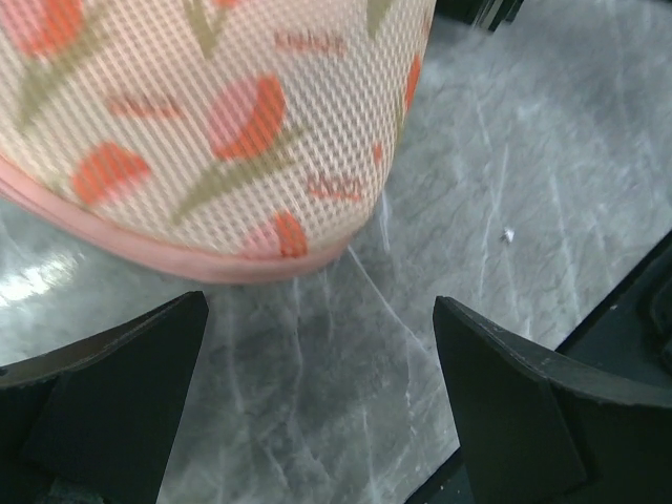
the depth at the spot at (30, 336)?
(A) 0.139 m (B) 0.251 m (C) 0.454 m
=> (A)
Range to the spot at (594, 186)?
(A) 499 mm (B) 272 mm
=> (B)
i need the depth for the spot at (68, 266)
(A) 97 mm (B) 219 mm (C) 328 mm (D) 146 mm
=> (D)
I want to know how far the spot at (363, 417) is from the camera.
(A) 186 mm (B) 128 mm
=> (A)
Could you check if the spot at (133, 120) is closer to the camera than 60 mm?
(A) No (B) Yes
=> (A)
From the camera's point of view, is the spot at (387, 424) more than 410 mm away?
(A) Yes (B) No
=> (B)
